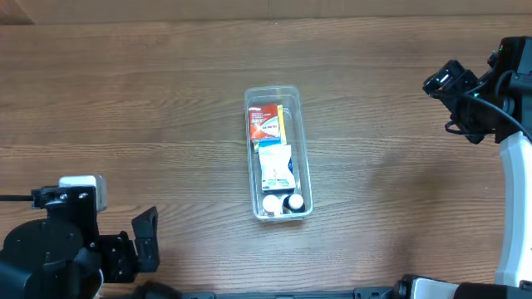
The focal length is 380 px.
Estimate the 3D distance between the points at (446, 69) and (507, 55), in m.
0.12
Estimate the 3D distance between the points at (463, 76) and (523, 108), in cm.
18.3
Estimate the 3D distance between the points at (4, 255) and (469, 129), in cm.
64.7
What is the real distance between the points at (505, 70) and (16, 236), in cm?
59.5
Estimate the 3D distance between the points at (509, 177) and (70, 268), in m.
0.48
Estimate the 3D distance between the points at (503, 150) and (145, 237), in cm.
44.5
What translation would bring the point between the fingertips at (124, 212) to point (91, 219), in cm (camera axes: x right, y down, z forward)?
-4.4, 1.0, 0.0
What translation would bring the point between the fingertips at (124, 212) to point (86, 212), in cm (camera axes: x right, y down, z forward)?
-4.6, -0.2, -1.1
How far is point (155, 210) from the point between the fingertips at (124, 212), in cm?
5.0
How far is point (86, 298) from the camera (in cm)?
36.8
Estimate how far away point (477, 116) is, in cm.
56.4
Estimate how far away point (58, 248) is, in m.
0.30
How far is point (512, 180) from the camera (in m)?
0.45
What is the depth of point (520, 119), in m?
0.44
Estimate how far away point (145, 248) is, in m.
0.44
